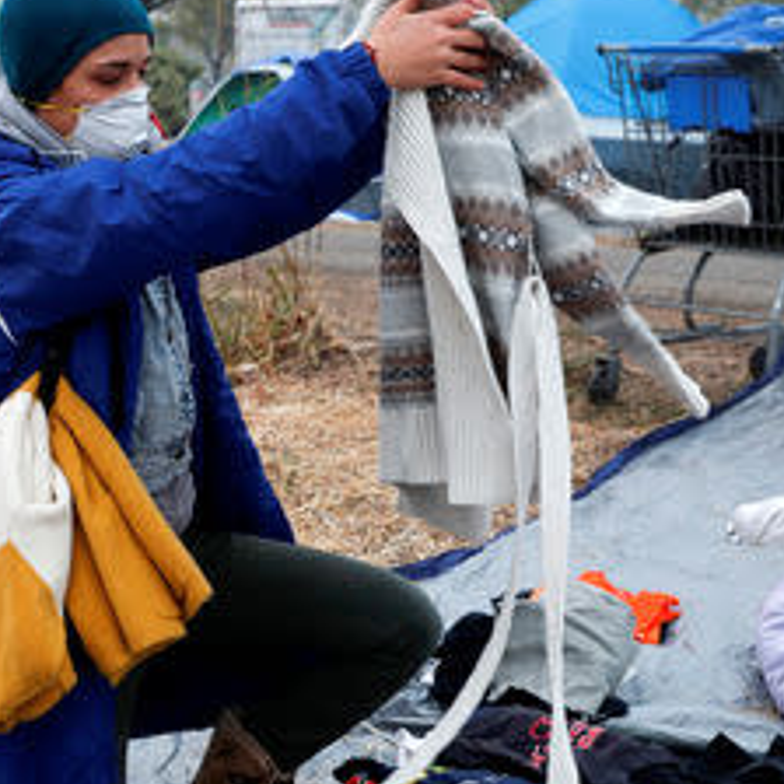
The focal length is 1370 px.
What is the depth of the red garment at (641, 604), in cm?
353.7
